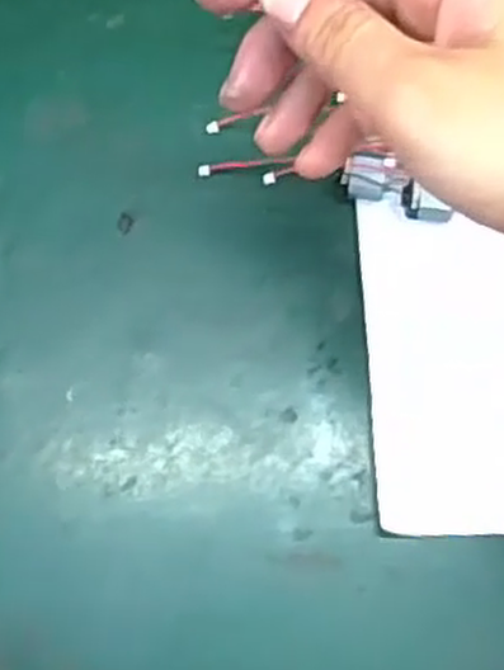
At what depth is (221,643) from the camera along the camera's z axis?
1.339 feet

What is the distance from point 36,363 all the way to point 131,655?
5.03 inches

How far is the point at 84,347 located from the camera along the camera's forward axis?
0.431m

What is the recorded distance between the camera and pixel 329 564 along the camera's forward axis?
412 mm

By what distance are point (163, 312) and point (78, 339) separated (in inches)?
1.54

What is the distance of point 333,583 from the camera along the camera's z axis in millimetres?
412

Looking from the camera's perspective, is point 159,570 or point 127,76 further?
point 127,76

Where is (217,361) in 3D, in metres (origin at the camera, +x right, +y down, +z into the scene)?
(-0.015, 0.011, 0.431)

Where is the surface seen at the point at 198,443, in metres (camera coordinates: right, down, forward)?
(-0.023, 0.046, 0.423)

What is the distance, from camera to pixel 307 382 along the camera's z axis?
430 millimetres

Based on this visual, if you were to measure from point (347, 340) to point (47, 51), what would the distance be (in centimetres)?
19.9

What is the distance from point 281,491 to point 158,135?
0.172m

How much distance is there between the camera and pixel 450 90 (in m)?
0.245

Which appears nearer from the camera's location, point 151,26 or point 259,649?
point 259,649

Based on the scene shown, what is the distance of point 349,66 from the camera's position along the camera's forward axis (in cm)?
26.5

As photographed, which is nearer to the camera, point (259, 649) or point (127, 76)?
point (259, 649)

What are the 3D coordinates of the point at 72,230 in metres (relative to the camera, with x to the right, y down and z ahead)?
(-0.082, -0.048, 0.442)

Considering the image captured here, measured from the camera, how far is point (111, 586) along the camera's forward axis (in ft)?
1.343

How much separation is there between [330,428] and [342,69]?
0.639 feet

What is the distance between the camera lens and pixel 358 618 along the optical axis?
412 mm

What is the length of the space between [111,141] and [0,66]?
67 millimetres
